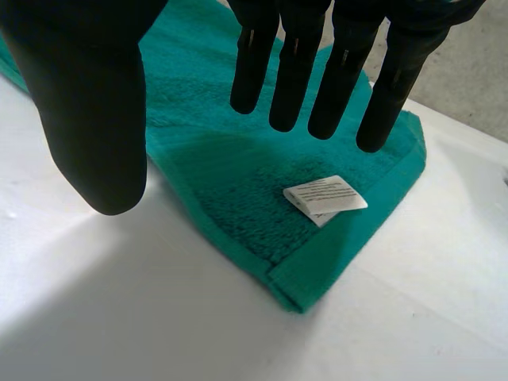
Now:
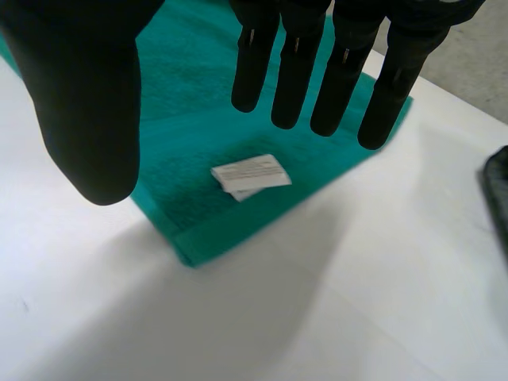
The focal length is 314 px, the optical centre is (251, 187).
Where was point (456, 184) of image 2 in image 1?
[498, 197]
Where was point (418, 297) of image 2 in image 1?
out of view
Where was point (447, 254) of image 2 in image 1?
out of view
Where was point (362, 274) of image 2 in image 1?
[489, 312]
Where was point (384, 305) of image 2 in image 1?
out of view
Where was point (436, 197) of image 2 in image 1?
[491, 212]
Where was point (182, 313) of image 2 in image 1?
out of view
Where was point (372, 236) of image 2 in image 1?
[470, 264]
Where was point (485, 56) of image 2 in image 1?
[463, 75]
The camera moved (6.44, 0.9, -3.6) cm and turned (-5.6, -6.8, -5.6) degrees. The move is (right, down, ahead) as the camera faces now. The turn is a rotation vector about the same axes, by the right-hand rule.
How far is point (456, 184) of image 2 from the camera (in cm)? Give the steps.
Match in image 1: (498, 197)
Lens distortion: small
Corrected for the turn = (498, 197) rotated by (5.6, 6.8, 5.6) degrees = (563, 194)
Disparity in x = 563 - 456 = 107 px
Pixels from centre = 563 - 251 = 312 px
Depth = (focal length × move right - pixels from centre × move ahead) / disparity = (314 × 6.44 - 312 × (-3.6)) / 107 = (2022.16 - (-1123.2)) / 107 = 3145.36 / 107 = 29.4 cm
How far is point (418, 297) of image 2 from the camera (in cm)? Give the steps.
Match in image 1: out of view, so can't triangulate
Estimated depth ≈ 18.1 cm
